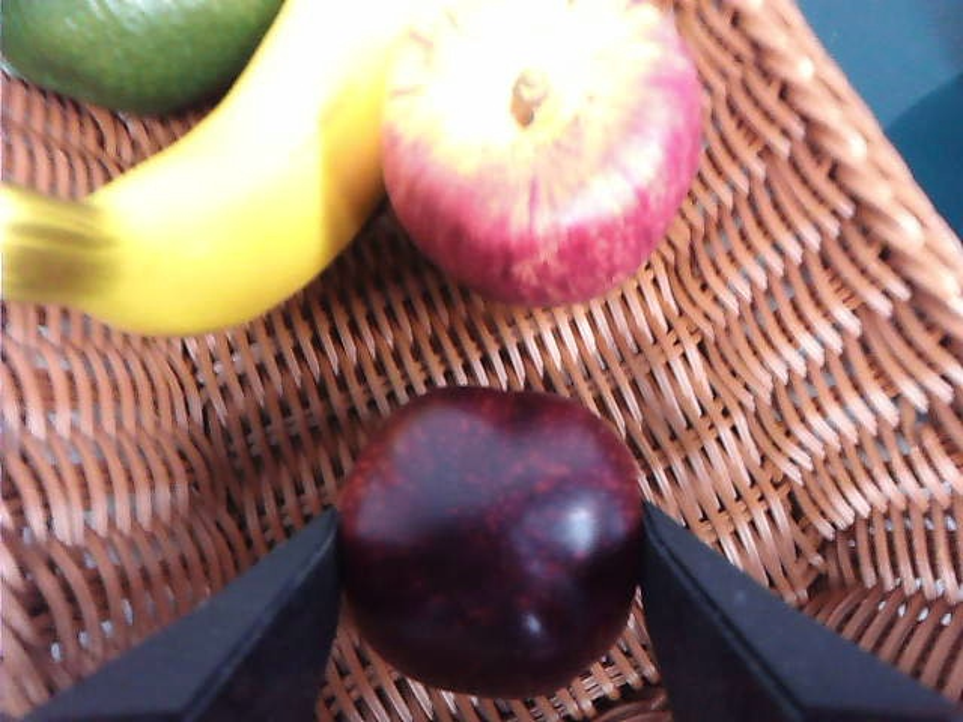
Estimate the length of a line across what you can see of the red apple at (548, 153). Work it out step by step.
Real size ≈ 6.3 cm
Edges: (384, 153), (698, 153)
Size in the image = 698 - 384 = 314 px
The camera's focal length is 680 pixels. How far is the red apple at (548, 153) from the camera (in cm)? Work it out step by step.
Depth = focal length × real size / size in the image = 680 × 6.3 / 314 = 13.6 cm
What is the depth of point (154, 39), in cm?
16.2
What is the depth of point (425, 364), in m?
0.184
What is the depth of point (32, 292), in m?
0.105
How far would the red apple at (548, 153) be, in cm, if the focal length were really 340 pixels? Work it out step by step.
Depth = focal length × real size / size in the image = 340 × 6.3 / 314 = 6.8 cm
